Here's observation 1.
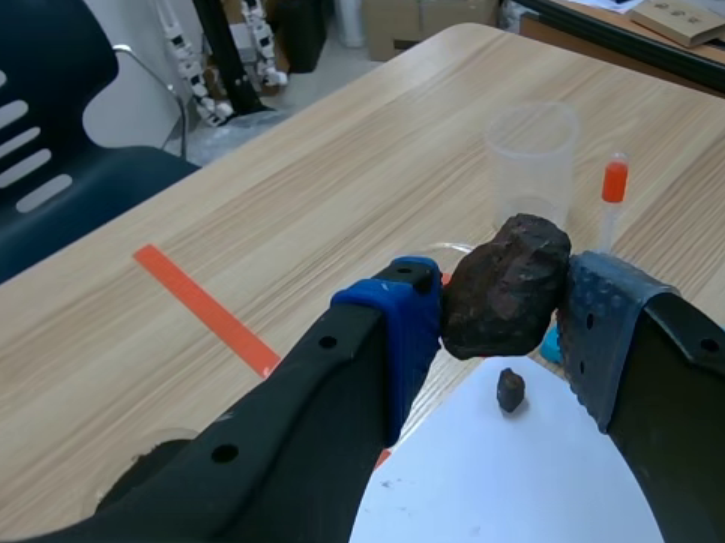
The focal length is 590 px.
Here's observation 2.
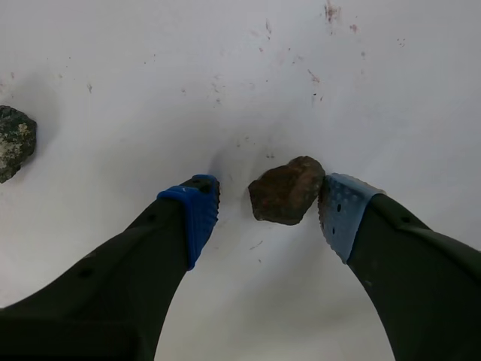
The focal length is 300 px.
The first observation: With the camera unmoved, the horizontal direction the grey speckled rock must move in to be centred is left.
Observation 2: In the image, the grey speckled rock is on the left.
